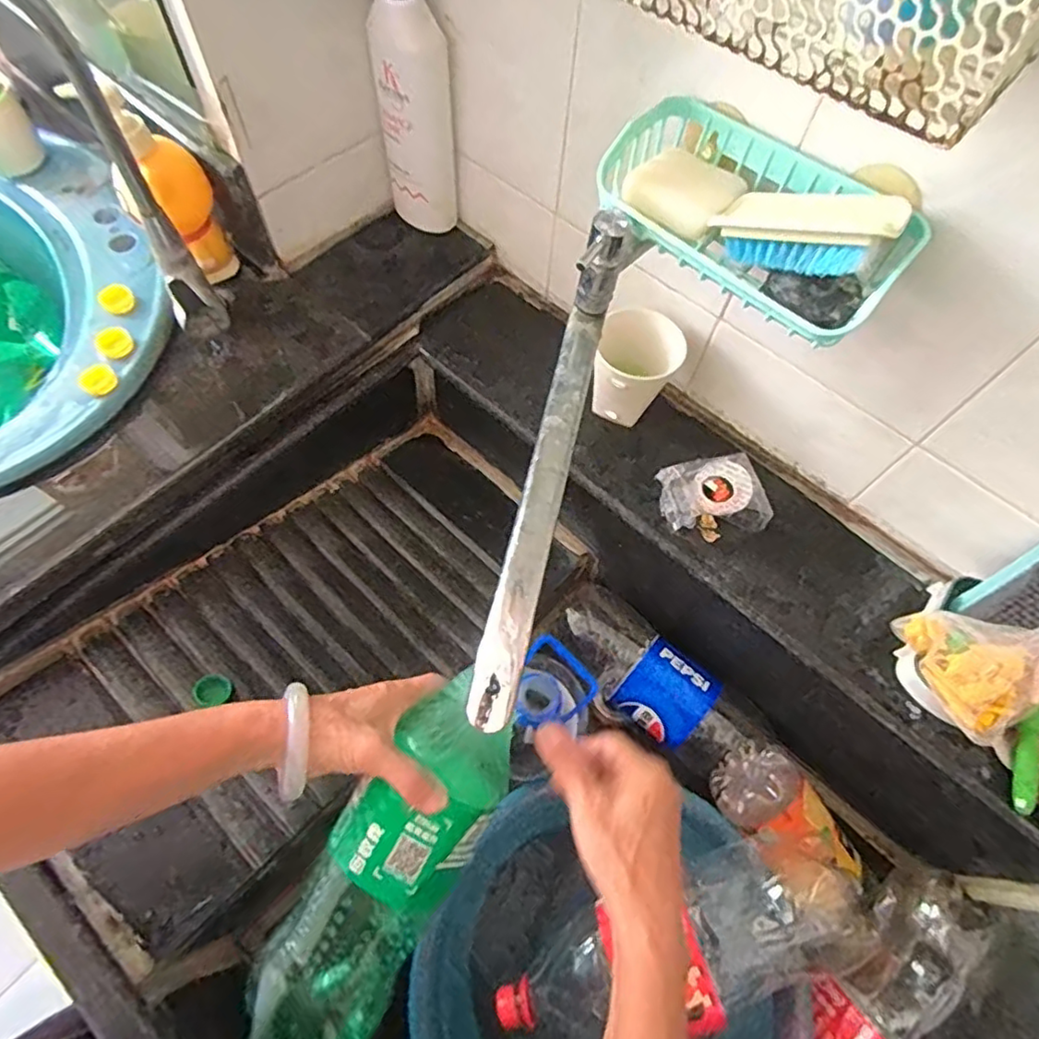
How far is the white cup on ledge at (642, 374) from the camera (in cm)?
60.1
